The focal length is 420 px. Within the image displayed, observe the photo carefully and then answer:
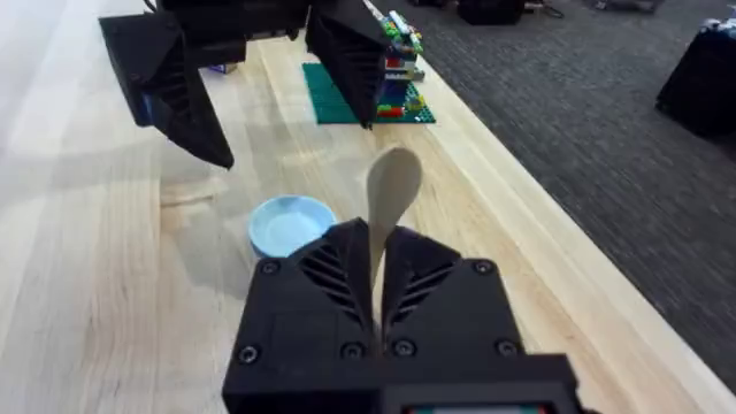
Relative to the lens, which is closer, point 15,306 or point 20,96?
point 15,306

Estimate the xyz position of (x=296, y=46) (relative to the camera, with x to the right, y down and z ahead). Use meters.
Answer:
(-0.125, -0.252, 0.686)

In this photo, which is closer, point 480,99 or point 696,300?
point 696,300

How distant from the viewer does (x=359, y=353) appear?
0.110 m

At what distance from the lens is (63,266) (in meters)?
0.324

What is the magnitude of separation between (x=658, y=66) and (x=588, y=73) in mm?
845

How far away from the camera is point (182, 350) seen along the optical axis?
0.951 ft

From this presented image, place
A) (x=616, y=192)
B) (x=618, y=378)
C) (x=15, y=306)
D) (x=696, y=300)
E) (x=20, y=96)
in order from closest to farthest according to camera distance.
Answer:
(x=15, y=306)
(x=618, y=378)
(x=20, y=96)
(x=696, y=300)
(x=616, y=192)

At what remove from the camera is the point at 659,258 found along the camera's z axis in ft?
5.791

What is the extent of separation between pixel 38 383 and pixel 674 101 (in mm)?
3411

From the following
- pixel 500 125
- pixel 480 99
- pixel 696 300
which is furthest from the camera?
pixel 480 99

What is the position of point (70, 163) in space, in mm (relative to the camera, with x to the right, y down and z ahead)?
(-294, -36, 408)

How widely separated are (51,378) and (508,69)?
10.502 feet

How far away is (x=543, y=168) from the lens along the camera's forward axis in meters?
2.152

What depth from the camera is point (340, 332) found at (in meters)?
0.117

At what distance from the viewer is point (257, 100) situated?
545 mm

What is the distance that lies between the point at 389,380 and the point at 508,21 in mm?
4292

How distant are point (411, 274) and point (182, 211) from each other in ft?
0.997

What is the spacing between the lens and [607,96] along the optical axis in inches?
115.30

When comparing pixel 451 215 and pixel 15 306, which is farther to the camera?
pixel 451 215

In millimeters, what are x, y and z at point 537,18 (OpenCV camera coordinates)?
(1587, -1758, 4053)

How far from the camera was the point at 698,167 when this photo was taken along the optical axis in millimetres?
2378

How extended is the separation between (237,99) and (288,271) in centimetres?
45.0
